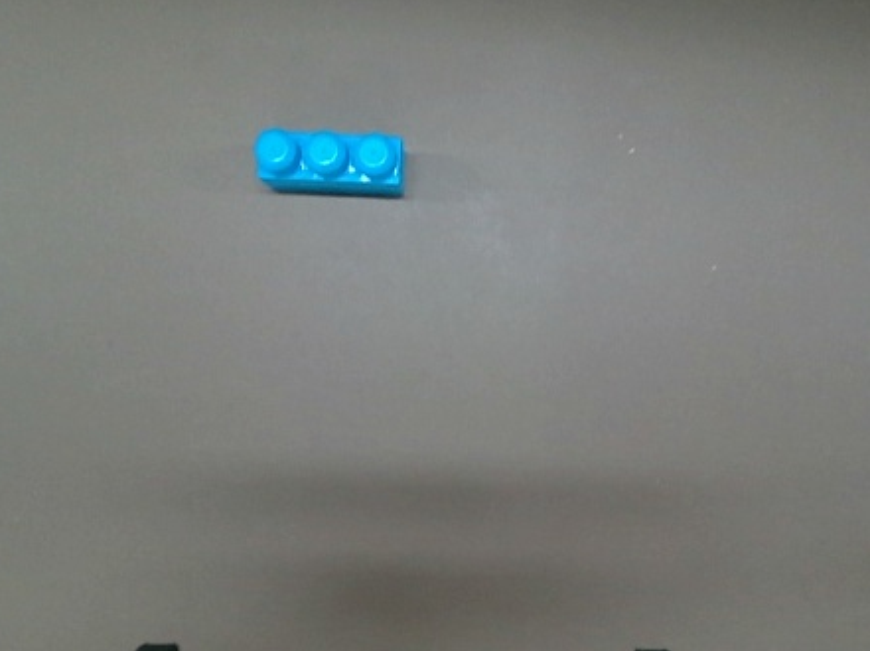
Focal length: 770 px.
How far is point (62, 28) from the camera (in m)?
0.527
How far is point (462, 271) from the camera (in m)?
0.540
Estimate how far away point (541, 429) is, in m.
0.546
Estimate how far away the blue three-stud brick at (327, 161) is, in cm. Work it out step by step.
Actual size: about 9.3 cm
Opposite edges: (256, 159), (402, 165)
Apparent size = sqrt((402 - 256)^2 + (165 - 159)^2) = 146 px
Depth = focal length * actual size / apparent size = 770 * 9.3 / 146 = 49.0 cm
